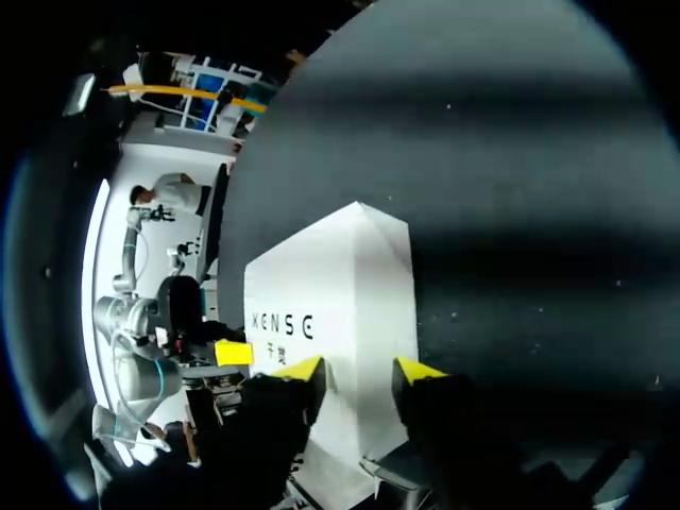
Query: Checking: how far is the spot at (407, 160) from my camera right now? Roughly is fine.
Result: Approx. 14cm.
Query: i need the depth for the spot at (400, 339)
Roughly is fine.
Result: Approx. 12cm.
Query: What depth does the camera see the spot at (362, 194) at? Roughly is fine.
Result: Approx. 17cm.
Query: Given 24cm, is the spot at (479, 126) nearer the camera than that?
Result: Yes.
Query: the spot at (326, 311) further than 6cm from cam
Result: Yes.
